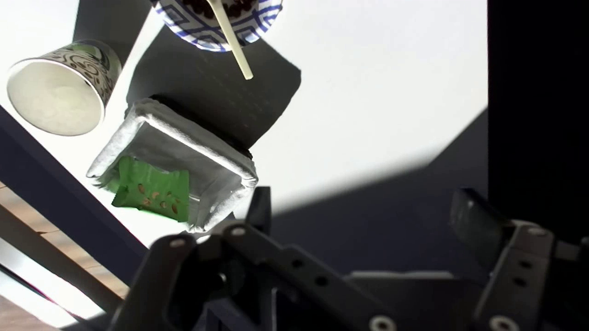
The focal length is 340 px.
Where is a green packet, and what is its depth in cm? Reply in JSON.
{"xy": [154, 191], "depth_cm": 47.0}
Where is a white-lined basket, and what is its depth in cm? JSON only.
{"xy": [209, 147], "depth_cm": 43.0}
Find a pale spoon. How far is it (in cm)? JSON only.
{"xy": [234, 46], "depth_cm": 37.8}
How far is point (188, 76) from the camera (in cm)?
45.4
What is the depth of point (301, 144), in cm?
53.9
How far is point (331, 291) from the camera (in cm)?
8.1
